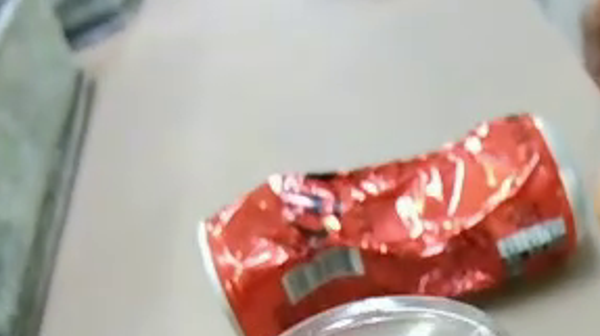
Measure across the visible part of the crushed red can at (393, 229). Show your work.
Real span: about 12.4 cm
Edge pixels: (210, 276), (581, 182)
Apparent span = sqrt((581 - 210)^2 + (276 - 182)^2) = 383 px
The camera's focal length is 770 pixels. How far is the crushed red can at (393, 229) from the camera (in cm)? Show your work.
Distance from the camera = focal length * real span / apparent span = 770 * 12.4 / 383 = 24.9 cm
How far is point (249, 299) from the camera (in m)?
0.240
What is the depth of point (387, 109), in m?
0.376
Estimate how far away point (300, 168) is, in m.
0.357
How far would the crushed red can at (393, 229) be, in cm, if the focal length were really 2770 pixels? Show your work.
Distance from the camera = focal length * real span / apparent span = 2770 * 12.4 / 383 = 89.7 cm
